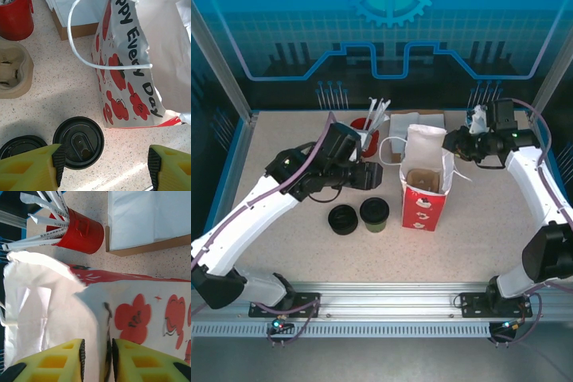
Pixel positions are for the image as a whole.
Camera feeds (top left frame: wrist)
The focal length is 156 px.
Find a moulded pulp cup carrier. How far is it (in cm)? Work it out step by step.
Pixel: (2, 73)
Endpoints: (5, 40), (5, 98)
Size in the image = 98 − 40 = 58 px
Actual size ≈ 11.0 cm
Depth = focal length × actual size ÷ size in the image = 156 × 11.0 ÷ 58 = 29.6 cm
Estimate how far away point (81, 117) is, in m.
0.276
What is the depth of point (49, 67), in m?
0.390
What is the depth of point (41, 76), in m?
0.380
